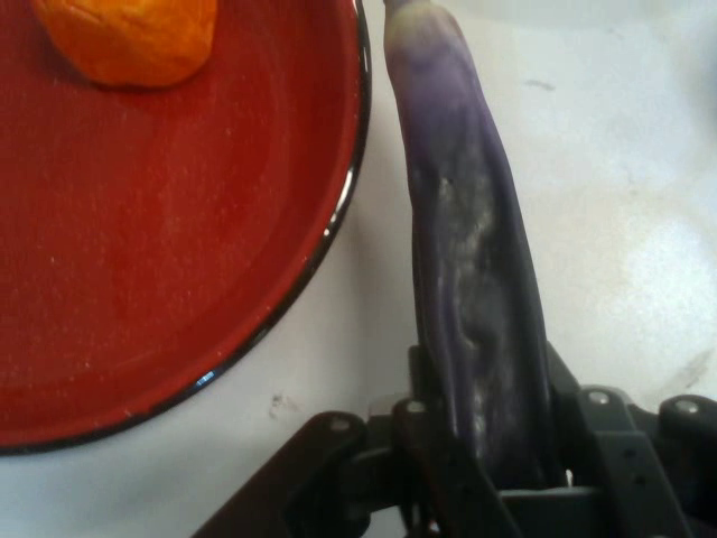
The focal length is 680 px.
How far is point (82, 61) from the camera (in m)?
0.247
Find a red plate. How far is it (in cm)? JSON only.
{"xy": [168, 218], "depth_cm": 25.3}
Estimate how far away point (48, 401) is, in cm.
23.4
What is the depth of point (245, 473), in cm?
23.8
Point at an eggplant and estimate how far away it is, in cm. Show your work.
Pixel: (478, 314)
Endpoints: (414, 250), (526, 235)
Size in the image = sqrt((526 - 414)^2 + (250 - 235)^2) = 113 px
True size: about 2.8 cm
Distance = focal length * true size / size in the image = 680 * 2.8 / 113 = 16.8 cm
